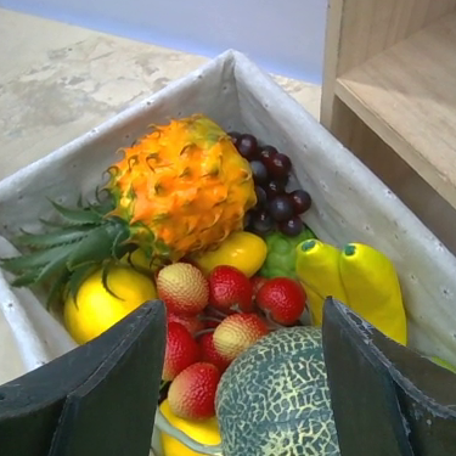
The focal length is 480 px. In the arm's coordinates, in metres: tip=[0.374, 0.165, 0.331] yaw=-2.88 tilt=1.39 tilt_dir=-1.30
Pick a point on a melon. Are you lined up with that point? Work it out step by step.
Melon: pixel (286, 438)
Going straight down, the gripper lands at: (264, 390)
Offset right in the image ≈ 0.010 m
Offset up in the image ≈ -0.023 m
Image right, in the arm's axes = (cos(yaw), sin(yaw)) = (cos(-2.88), sin(-2.88)) = (-0.966, -0.259)
Image up, in the arm's axes = (-sin(yaw), cos(yaw)) = (0.259, -0.966)
Move = offset right × image right + offset up × image up = 0.010 × (-0.966, -0.259) + (-0.023) × (0.259, -0.966) = (-0.016, 0.020) m
Goal = tip + move = (0.374, 0.165) + (-0.016, 0.020) = (0.358, 0.185) m
Length of the move = √((-0.016)² + 0.020²) = 0.026 m
Lined up (within 0.02 m)? 0.026 ≥ 0.02, so no
